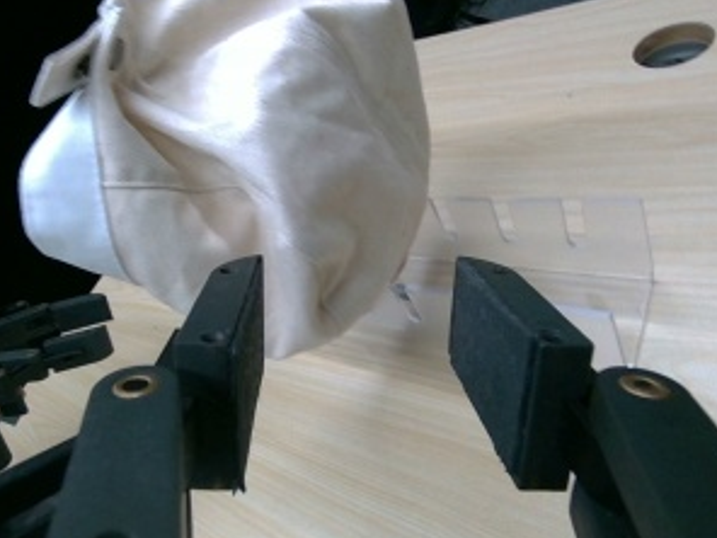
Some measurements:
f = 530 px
**Question:** The surface at [398, 127] and the surface at [461, 81]: which of them is farther from the lens?
**Answer:** surface at [461, 81]

**Question:** Identify the one closer to the camera: the surface at [25, 483] or the surface at [85, 301].
**Answer:** surface at [25, 483]

**Question:** Tell me the distance from the viewpoint to the surface at [110, 328]. Measure in inches.
**Answer:** 21.1

**Question:** camera to the surface at [316, 39] distance pls
Measure in inches.
**Answer:** 7.8

**Question:** Now find how far the surface at [85, 301] is from the surface at [398, 127]. Measure in inches.
**Answer:** 11.0

**Question:** Please determine how far apart the surface at [110, 328] and the surface at [25, 483] are. Measure in inches.
**Answer:** 20.8

**Question:** What's the depth to the surface at [340, 81] (inches)?
**Answer:** 8.1

**Question:** For the log: distance between the surface at [340, 81] and the surface at [316, 39] (inches)?
**Answer:** 0.7

